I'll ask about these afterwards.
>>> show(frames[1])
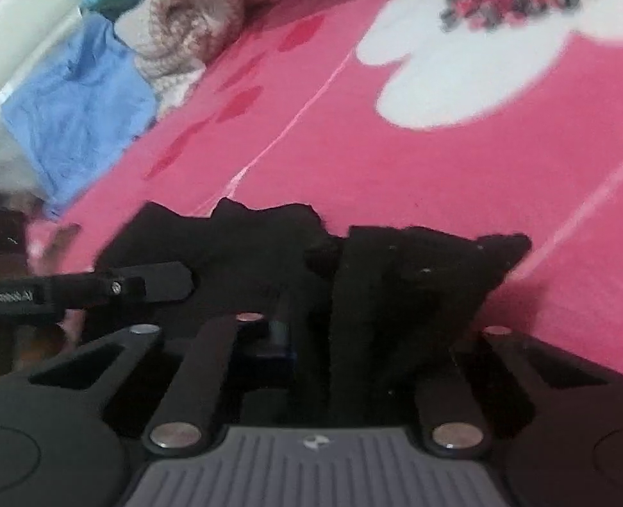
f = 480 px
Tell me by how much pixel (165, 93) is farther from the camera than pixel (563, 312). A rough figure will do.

Around 44 cm

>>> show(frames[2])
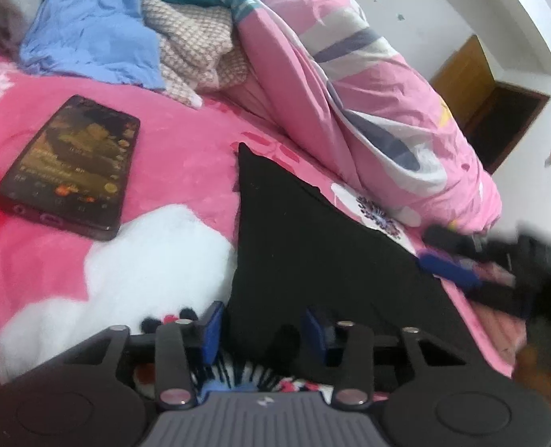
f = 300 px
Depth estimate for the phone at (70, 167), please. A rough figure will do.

Around 15 cm

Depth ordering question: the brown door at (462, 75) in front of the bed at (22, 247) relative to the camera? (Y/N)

N

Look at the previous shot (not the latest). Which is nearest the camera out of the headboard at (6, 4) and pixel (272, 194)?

Pixel (272, 194)

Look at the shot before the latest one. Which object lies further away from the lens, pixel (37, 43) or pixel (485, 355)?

Pixel (37, 43)

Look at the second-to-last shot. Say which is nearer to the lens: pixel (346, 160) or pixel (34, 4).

Pixel (346, 160)

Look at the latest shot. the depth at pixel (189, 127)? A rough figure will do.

Around 33 cm

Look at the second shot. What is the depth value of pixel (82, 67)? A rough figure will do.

Around 26 cm

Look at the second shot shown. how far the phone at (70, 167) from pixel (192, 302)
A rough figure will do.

Around 11 cm

